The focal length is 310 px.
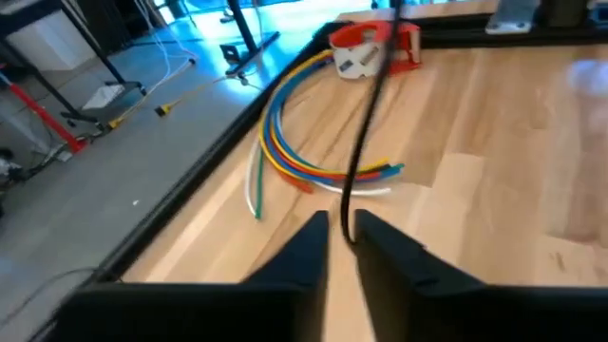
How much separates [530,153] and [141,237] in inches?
16.55

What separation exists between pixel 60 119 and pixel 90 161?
2.932ft

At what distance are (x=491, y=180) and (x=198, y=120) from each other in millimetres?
2258

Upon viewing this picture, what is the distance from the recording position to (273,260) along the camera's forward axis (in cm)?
6.8

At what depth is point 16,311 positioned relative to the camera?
144.8cm

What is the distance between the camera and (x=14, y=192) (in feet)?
7.576

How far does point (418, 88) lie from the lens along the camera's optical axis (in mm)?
418

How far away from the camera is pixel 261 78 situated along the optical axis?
2.465 m

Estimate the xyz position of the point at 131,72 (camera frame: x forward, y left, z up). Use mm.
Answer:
(3482, 2003, 1158)

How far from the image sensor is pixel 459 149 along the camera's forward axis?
0.325 metres

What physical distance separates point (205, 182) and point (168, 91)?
2795mm

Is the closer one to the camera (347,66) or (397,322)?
(397,322)

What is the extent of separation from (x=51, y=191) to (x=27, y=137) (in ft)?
2.419

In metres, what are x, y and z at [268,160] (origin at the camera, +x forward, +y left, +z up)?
(0.402, 0.050, 0.018)

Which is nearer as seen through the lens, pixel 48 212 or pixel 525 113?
pixel 525 113

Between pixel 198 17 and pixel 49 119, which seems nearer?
pixel 49 119

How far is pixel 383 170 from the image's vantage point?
31.6 cm

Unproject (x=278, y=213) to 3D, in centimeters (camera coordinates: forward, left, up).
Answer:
(33.5, 3.0, -4.3)

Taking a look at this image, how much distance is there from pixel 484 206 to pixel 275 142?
0.252 m

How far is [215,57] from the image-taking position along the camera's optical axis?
10.219 feet

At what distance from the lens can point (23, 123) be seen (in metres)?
2.480

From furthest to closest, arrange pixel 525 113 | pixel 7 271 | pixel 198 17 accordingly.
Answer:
pixel 198 17 > pixel 7 271 > pixel 525 113

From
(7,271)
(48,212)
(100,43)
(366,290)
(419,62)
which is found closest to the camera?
(366,290)
